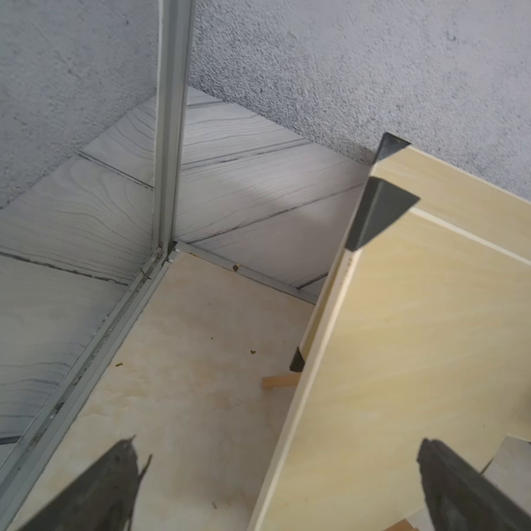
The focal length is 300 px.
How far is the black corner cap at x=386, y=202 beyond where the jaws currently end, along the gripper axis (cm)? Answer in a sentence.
Along the tool axis, the black corner cap at x=386, y=202 sits beyond the tool tip by 9.0cm.

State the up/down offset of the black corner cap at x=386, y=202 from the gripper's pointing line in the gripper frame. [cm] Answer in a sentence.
Seen from the wrist camera, the black corner cap at x=386, y=202 sits off the gripper axis vertically, at 5.3cm up.

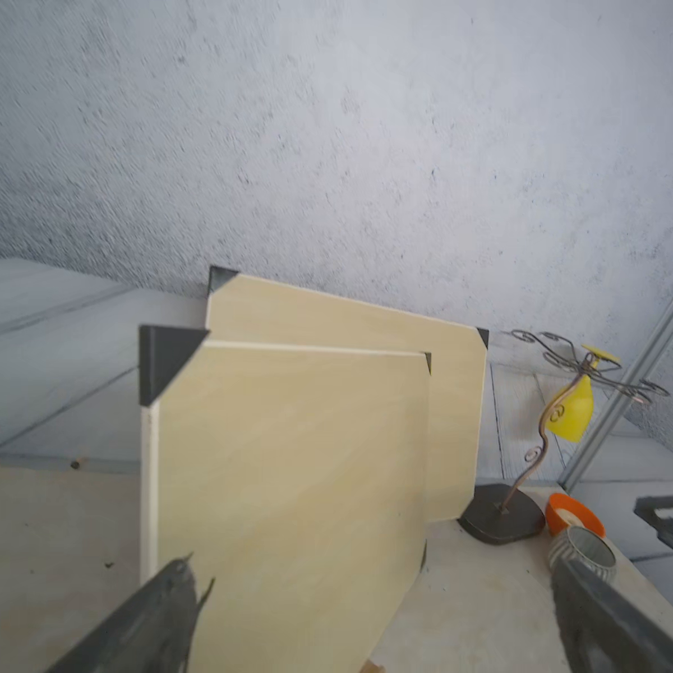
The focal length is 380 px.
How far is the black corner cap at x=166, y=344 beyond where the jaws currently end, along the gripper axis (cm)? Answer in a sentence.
Along the tool axis, the black corner cap at x=166, y=344 sits beyond the tool tip by 9.0cm.

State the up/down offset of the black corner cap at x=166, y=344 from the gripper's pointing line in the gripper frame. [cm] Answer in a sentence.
Seen from the wrist camera, the black corner cap at x=166, y=344 sits off the gripper axis vertically, at 1.6cm up.

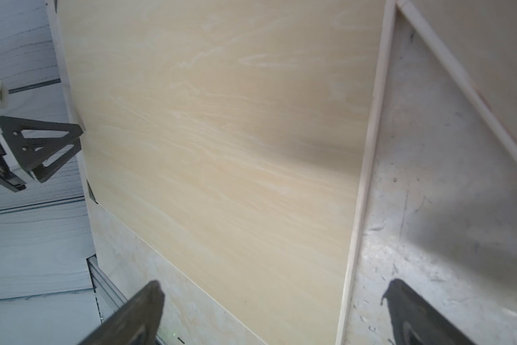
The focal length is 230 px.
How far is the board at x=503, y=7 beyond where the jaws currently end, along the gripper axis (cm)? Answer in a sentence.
Along the tool axis, the board at x=503, y=7 sits beyond the tool tip by 2.8cm.

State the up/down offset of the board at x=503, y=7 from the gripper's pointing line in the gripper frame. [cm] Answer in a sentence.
Seen from the wrist camera, the board at x=503, y=7 sits off the gripper axis vertically, at 9.5cm up.

